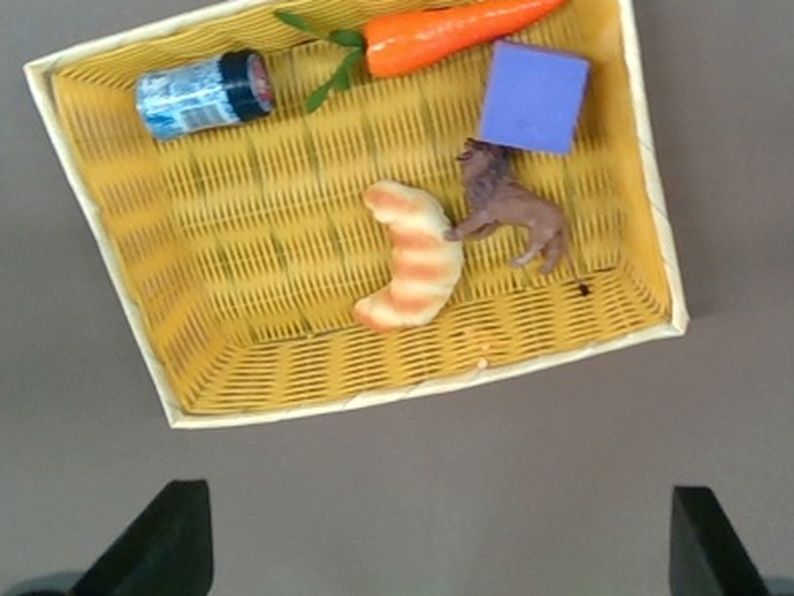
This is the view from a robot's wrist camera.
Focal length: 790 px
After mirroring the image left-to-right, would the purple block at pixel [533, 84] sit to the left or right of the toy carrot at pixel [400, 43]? left
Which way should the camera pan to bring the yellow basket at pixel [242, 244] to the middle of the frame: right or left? left
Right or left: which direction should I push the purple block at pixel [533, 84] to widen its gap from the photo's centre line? right
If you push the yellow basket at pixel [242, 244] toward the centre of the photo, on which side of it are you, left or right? left
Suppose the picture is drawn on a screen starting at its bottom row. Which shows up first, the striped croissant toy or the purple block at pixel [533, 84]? the striped croissant toy
